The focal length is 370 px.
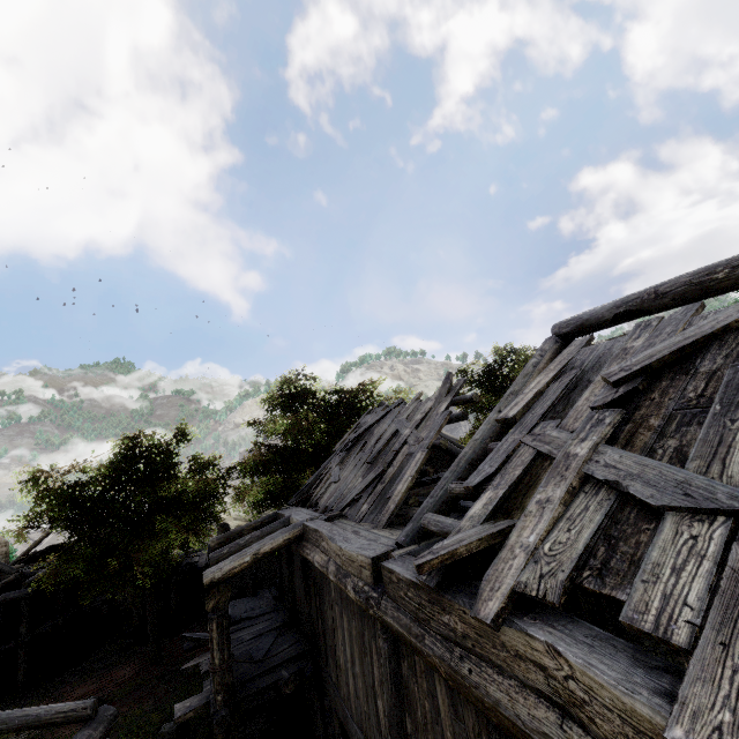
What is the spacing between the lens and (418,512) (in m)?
5.69

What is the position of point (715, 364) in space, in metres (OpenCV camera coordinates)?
(3.43, -0.05, 3.67)

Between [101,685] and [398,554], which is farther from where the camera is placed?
[101,685]

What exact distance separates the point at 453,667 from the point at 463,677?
16 cm

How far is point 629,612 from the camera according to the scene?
2.26 metres

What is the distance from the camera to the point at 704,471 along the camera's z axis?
2656 millimetres

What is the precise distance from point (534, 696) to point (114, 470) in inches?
804

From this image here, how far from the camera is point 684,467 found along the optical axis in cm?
289

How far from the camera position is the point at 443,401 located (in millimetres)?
9773

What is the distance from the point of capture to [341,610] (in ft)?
22.5

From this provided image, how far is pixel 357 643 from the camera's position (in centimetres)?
609

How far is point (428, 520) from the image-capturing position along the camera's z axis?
4758 millimetres

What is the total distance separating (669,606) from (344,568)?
519 cm

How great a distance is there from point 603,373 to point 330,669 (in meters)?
7.74

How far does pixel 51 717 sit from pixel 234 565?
18.3ft

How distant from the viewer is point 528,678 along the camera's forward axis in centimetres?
263

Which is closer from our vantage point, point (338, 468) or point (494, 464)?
point (494, 464)

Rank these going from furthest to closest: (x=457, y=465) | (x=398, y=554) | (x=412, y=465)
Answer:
(x=412, y=465) > (x=457, y=465) > (x=398, y=554)

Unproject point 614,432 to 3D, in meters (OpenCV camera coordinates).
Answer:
(2.51, 0.64, 3.79)

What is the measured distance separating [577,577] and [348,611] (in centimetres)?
504

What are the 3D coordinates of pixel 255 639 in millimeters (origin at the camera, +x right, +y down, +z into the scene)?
(-3225, 7645, 10477)

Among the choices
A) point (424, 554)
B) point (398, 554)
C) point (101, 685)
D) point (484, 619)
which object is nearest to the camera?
point (484, 619)

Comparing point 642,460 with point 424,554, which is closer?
point 642,460
